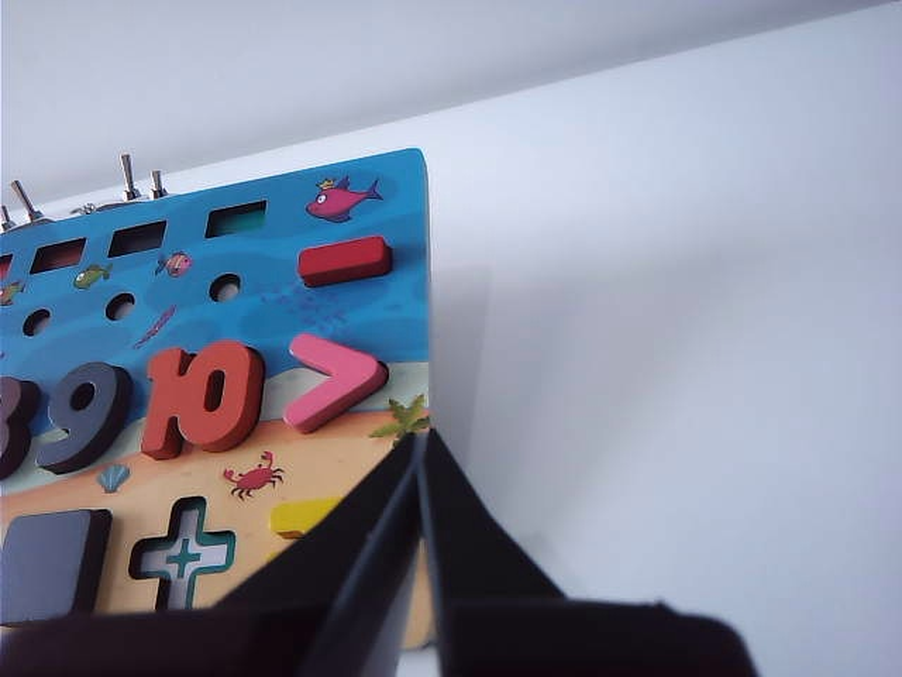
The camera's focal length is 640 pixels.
<question>Is pulling the cross cutout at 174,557 to the right in the photo a way to move it away from the red bar block at 355,260?</question>
<answer>no</answer>
<question>In a NumPy image array indexed as img[row, col] with row 0 at the top, is the row index of the red bar block at 355,260 smaller than that of the cross cutout?</question>
<answer>yes</answer>
<question>Seen from the camera, in which direction would pushing the red bar block at 355,260 sideways never bring it nearer to the cross cutout: left or right?</question>
<answer>right</answer>
<question>Taking the top-left corner as the origin, which would have the minimum y pixel coordinate, the red bar block at 355,260 or the cross cutout?</question>
<answer>the red bar block</answer>
